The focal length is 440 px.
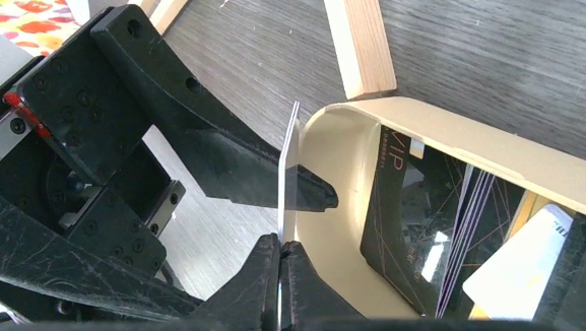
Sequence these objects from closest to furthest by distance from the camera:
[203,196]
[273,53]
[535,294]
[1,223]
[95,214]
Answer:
[1,223]
[535,294]
[95,214]
[273,53]
[203,196]

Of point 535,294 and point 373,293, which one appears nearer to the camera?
point 535,294

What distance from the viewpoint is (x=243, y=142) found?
187mm

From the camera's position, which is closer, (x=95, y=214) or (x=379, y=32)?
(x=95, y=214)

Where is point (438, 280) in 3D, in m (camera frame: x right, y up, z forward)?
(0.064, -0.051, 0.191)

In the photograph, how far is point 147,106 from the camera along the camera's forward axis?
0.623 feet

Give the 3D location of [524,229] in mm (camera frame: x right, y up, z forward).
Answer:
(81, -23, 153)

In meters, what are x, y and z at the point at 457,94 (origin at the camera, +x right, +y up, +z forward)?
(0.069, 0.029, 0.187)

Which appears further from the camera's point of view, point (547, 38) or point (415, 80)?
point (415, 80)

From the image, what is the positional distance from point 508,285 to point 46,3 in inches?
26.21

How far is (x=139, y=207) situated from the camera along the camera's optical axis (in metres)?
0.21

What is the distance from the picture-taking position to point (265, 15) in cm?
29.1

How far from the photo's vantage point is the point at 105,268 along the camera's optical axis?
5.55 inches

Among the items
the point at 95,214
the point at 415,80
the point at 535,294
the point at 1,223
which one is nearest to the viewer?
the point at 1,223

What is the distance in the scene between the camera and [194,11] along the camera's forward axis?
37.6 centimetres

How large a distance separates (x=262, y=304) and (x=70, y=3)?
699mm

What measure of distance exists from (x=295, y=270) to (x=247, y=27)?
240 mm

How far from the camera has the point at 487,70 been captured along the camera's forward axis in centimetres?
17.4

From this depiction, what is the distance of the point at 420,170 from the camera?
0.19 meters

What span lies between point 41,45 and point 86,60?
0.42 meters

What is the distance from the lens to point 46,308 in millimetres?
149

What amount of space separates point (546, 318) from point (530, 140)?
6.3 cm

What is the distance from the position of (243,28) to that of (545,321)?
0.26 meters
